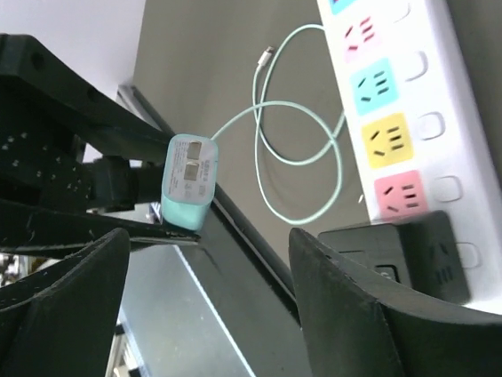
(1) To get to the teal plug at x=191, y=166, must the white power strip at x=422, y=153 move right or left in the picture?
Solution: left
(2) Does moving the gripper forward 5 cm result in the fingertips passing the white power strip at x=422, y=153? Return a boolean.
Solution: false
